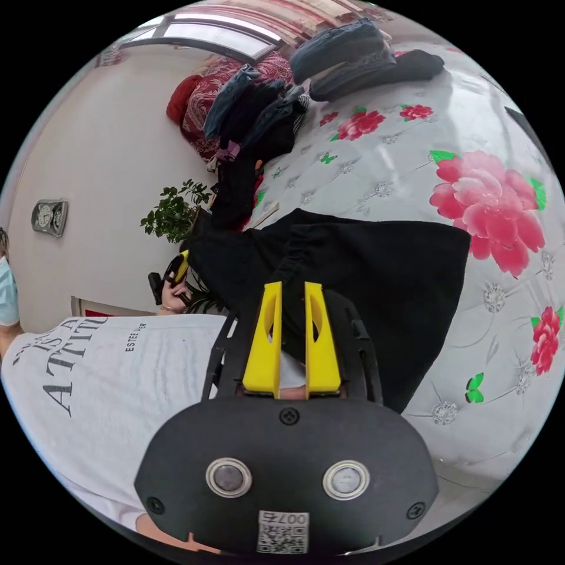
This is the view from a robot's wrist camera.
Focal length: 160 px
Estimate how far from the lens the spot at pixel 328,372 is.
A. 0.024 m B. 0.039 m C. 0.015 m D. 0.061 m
D.
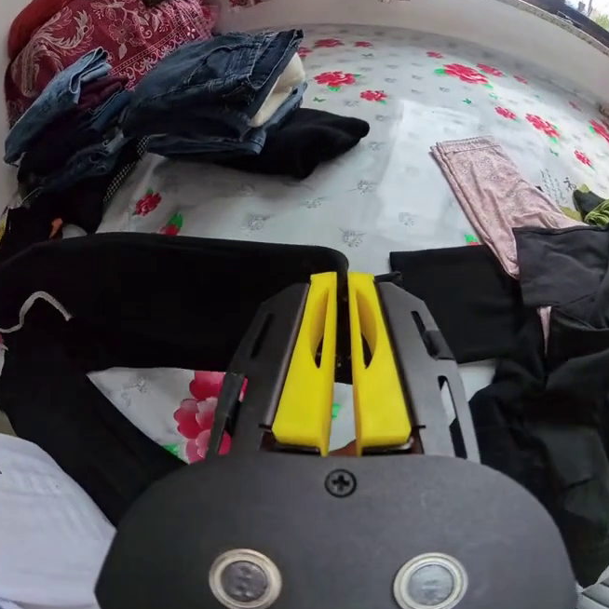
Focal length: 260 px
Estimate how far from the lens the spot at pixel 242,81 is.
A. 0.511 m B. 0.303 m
B.
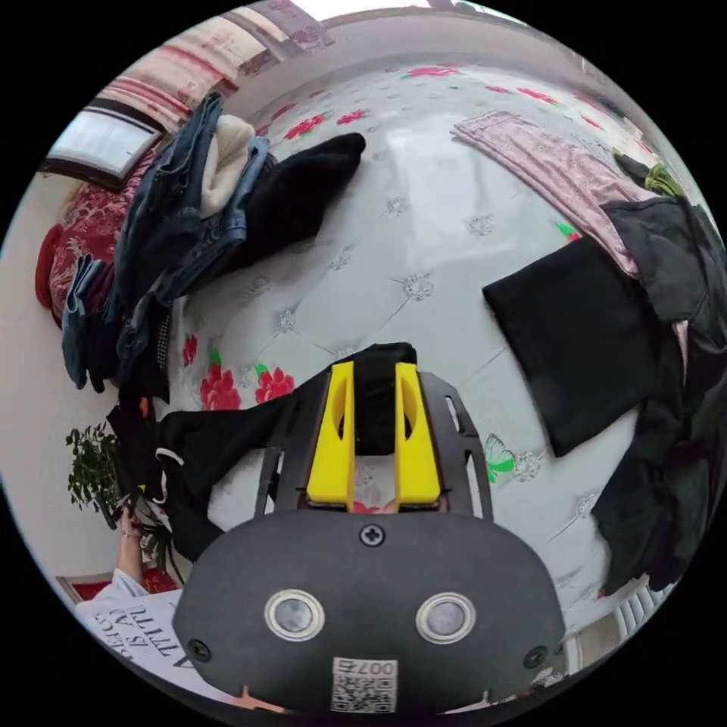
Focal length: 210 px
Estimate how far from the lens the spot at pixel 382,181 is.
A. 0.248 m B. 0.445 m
A.
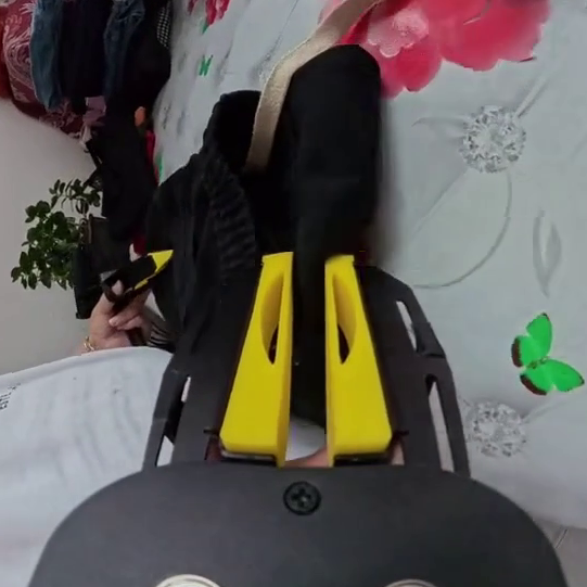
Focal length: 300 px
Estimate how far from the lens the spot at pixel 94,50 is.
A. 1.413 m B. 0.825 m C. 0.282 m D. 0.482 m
D.
